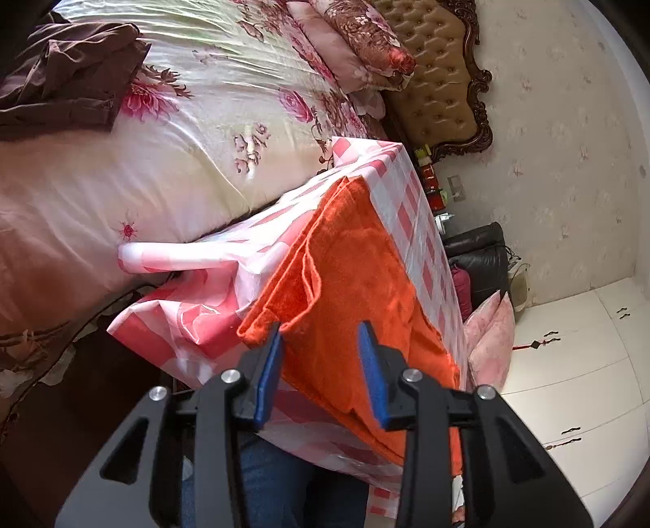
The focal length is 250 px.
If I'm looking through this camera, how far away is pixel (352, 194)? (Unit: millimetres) Approx. 218mm
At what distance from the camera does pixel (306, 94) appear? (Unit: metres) Approx. 0.654m
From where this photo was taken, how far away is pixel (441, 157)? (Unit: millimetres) Approx. 1386mm
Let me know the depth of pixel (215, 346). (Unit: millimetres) Approx. 134mm
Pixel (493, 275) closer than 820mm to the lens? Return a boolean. False
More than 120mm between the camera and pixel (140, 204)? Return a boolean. True
